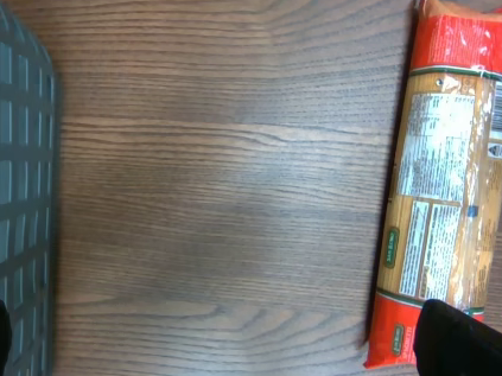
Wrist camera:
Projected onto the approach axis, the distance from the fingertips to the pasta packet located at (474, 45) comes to 23.6 centimetres.
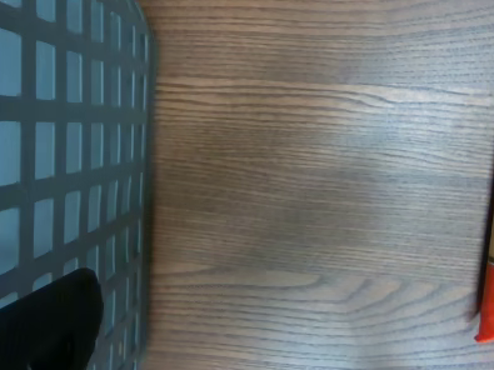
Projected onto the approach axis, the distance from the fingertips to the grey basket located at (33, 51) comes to 12.3 centimetres.
